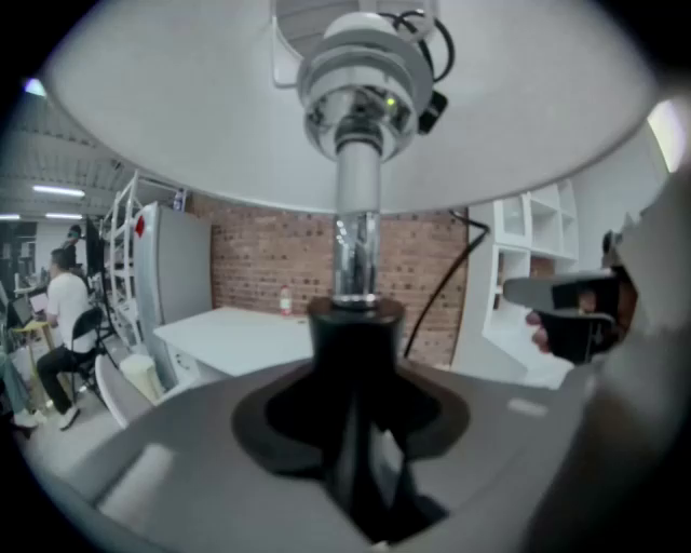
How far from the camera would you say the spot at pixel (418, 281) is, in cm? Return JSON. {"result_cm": 104.8}
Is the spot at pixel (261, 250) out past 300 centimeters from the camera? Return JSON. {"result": false}
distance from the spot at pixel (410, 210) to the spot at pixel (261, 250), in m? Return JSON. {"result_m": 1.281}
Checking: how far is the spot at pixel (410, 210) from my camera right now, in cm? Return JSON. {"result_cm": 12.4}
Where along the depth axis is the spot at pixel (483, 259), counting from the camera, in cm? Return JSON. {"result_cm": 77.9}
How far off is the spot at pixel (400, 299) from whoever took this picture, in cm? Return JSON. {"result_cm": 107.4}
